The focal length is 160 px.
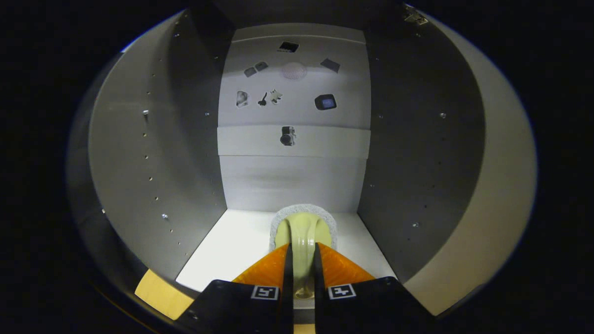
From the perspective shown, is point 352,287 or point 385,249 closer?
point 352,287

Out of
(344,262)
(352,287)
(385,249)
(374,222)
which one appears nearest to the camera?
(352,287)

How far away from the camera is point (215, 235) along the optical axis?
26.2cm

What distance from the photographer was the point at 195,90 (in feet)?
0.739

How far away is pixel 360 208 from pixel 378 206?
0.282 ft

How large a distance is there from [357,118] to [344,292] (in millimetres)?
345

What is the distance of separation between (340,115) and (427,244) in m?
0.310

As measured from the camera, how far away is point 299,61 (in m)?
0.294

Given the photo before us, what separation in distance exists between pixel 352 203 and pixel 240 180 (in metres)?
0.278

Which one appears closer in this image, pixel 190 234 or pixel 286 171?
pixel 190 234

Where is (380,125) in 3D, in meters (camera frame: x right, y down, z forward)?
(0.160, -0.094, 0.275)

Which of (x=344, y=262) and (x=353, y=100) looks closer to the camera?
(x=344, y=262)

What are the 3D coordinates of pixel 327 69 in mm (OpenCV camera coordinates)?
(65, -253, 297)

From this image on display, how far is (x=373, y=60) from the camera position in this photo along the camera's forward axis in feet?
0.838

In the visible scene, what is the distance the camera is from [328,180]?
35.7 cm

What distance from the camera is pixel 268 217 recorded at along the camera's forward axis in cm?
35.0

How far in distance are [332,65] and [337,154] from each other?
0.239 m

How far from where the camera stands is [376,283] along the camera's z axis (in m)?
0.058

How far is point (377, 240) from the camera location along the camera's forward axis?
248mm

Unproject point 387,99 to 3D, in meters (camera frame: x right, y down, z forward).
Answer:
(0.162, -0.143, 0.239)

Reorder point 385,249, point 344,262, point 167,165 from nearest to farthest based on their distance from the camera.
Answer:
1. point 344,262
2. point 167,165
3. point 385,249

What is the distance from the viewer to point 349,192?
1.197 ft

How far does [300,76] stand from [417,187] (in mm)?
326
